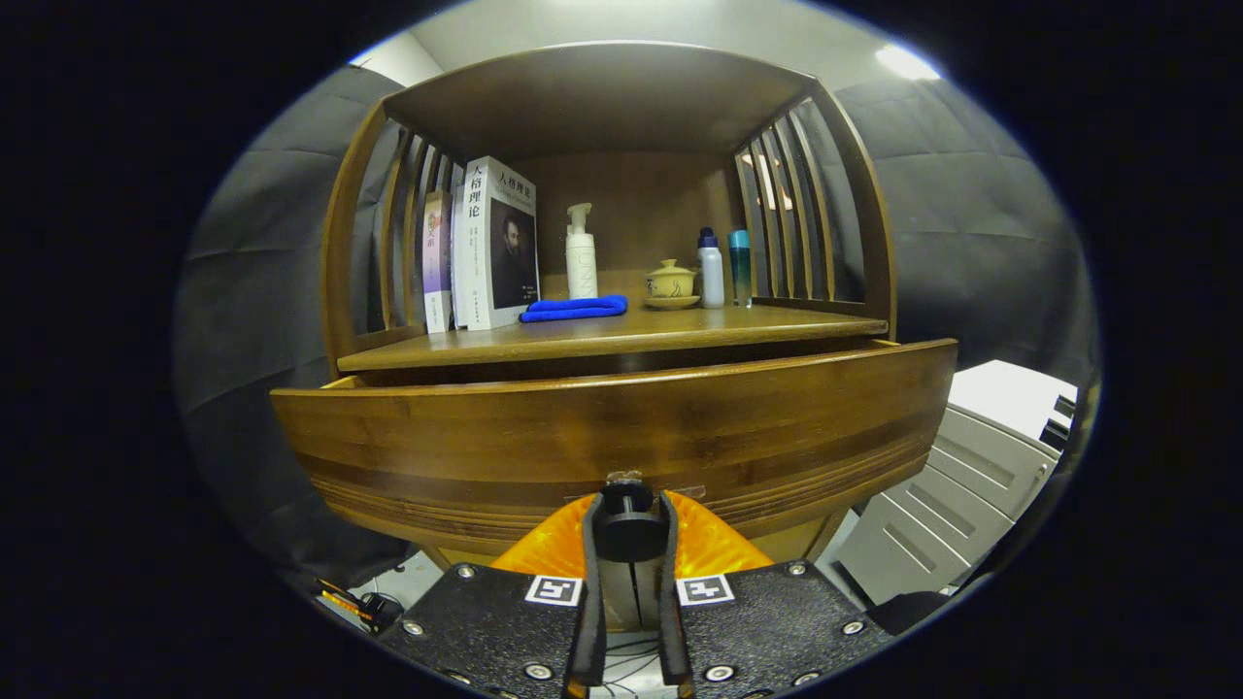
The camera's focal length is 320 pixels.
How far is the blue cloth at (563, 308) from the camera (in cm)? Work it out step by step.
True span ~ 13.6 cm
Opposite edges: (525, 312), (626, 304)
Span in the image = sqrt((626 - 525)**2 + (312 - 304)**2) = 101 px
Distance = focal length * true span / span in the image = 320 * 13.6 / 101 = 43.1 cm
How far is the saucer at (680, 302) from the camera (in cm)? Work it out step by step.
True span ~ 7.6 cm
Opposite edges: (645, 304), (697, 301)
Span in the image = sqrt((697 - 645)**2 + (304 - 301)**2) = 52 px
Distance = focal length * true span / span in the image = 320 * 7.6 / 52 = 46.8 cm
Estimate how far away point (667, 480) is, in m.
0.15
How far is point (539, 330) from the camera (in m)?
0.29
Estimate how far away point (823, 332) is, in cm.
22.2
